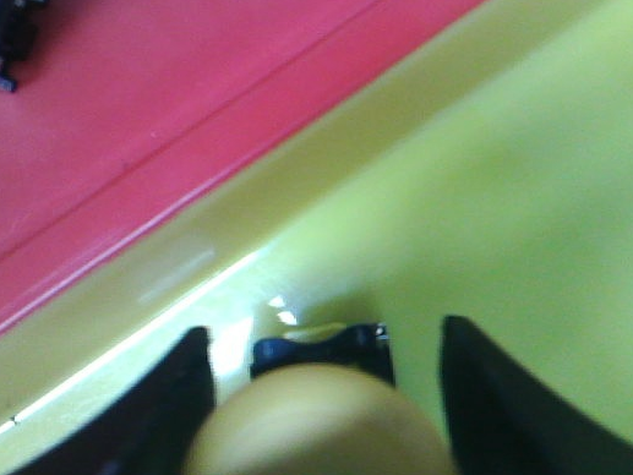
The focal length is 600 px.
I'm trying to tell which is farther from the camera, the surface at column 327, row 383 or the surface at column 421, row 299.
The surface at column 421, row 299

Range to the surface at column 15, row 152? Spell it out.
Seventeen centimetres

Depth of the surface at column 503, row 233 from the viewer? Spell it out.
Fifteen centimetres

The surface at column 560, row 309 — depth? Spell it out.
Fifteen centimetres

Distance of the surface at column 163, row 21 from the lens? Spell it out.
Seventeen centimetres

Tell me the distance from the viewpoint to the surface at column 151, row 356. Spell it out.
Sixteen centimetres

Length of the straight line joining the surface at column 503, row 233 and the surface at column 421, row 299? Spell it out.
Three centimetres

